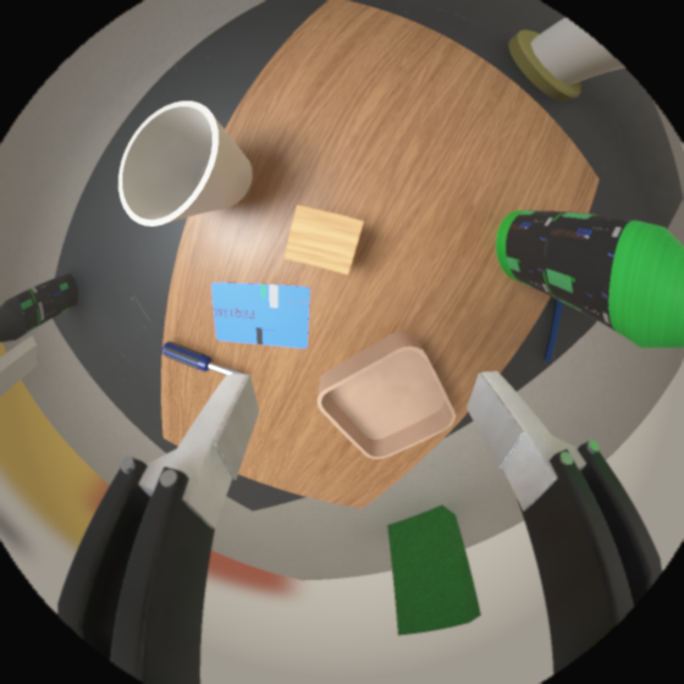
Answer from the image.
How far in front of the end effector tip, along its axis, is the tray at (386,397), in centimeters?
11.2
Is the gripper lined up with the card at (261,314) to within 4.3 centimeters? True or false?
false
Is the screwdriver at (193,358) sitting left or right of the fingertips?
left
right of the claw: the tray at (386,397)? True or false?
true
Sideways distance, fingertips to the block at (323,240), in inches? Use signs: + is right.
-0.8
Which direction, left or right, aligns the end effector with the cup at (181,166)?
left
